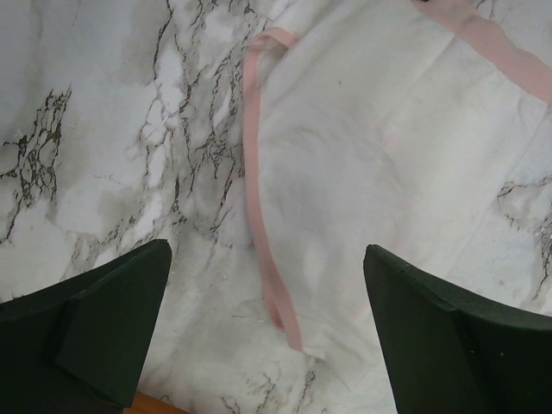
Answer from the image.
Operator: i need the depth for the point at 218,114
(Unit: cm) A rough figure will do.
Robot: 19 cm
Operator: What distance separates the point at 366,304 from the camera? (Unit: cm) A rough figure will do.
Robot: 22 cm
Operator: In this picture, how far from the camera is the point at 471,58? (Unit: cm) A rough figure will do.
Robot: 20 cm
Operator: Can you tell if the point at 253,135 is more than 13 cm away from the camera? Return a boolean.
Robot: true
Operator: does the point at 26,164 exceed 30 cm in distance from the camera
Return a boolean.
Robot: false
Operator: Measure how far the point at 491,165 and the point at 471,58 are from each other. (Unit: cm) A rough figure will do.
Robot: 7 cm
